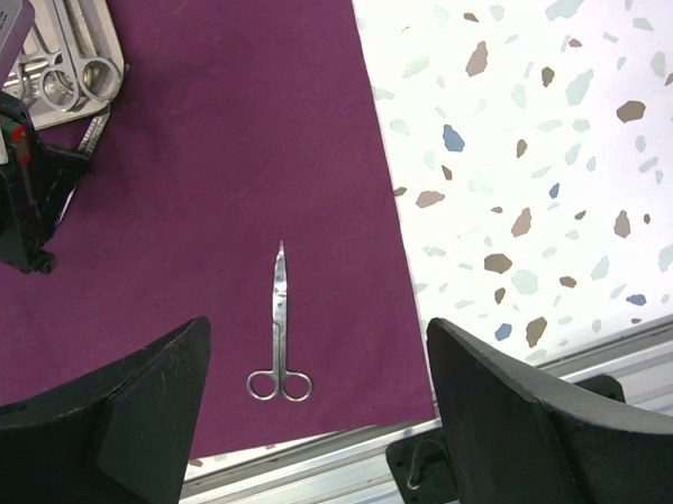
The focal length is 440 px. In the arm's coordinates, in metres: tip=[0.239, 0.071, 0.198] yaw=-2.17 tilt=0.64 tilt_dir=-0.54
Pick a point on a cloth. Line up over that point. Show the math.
Cloth: pixel (242, 146)
Where the gripper would land: (331, 242)
Offset right in the picture ~ -0.063 m
Offset up in the picture ~ 0.068 m
Picture right, in the arm's axes = (cos(yaw), sin(yaw)) = (cos(-2.17), sin(-2.17)) = (-0.564, -0.826)
Picture up, in the arm's axes = (-sin(yaw), cos(yaw)) = (0.826, -0.564)
Move = offset right * picture right + offset up * picture up = -0.063 * (-0.564, -0.826) + 0.068 * (0.826, -0.564) = (0.092, 0.014) m
New position = tip + move = (0.239, 0.071) + (0.092, 0.014) = (0.331, 0.085) m
Distance to move = sqrt(0.092**2 + 0.014**2) = 0.093 m
Lined up before the move (within 0.02 m)? 0.093 >= 0.02, so no
